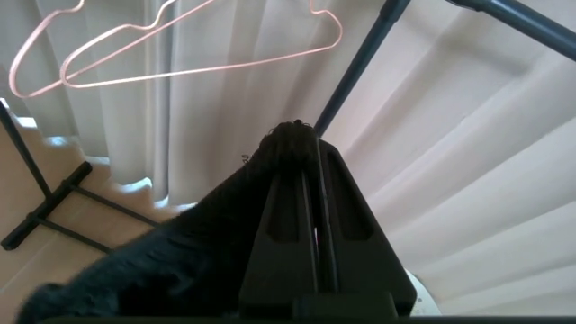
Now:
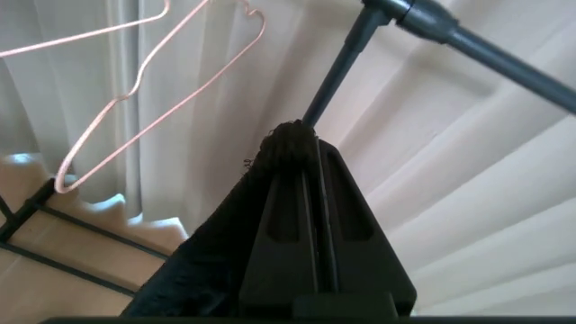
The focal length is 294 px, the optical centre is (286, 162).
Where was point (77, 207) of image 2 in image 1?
[109, 188]
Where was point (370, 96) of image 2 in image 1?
[398, 78]
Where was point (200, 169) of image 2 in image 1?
[225, 154]
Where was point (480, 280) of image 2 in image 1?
[506, 273]
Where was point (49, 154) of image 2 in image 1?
[85, 137]
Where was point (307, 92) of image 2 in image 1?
[334, 75]
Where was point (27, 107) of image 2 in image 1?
[67, 91]
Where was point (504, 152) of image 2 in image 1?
[538, 136]
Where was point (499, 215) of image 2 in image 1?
[529, 203]
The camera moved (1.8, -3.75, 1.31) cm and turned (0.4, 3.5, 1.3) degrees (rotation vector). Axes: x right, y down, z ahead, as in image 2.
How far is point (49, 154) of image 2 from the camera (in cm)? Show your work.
Match in image 1: (85, 137)
Lens distortion: small
Without the rotation = (85, 137) rotated by (-0.4, -3.5, -1.3) degrees = (57, 143)
Shift in y = 143 − 154 = -11 px
Pixels from centre = 143 − 162 = -19 px
Depth = (focal length × move down − pixels from centre × move ahead) / shift = (294 × (-3.75) − (-19) × 1.31) / (-11) = (-1102.5 − (-24.89)) / (-11) = -1077.61 / (-11) = 98.0 cm
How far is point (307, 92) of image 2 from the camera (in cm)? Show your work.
Match in image 1: (334, 75)
Lens distortion: small
Without the rotation = (334, 75) rotated by (-0.4, -3.5, -1.3) degrees = (314, 77)
Shift in y = 77 − 92 = -15 px
Pixels from centre = 77 − 162 = -85 px
Depth = (focal length × move down − pixels from centre × move ahead) / shift = (294 × (-3.75) − (-85) × 1.31) / (-15) = (-1102.5 − (-111.35)) / (-15) = -991.15 / (-15) = 66.1 cm
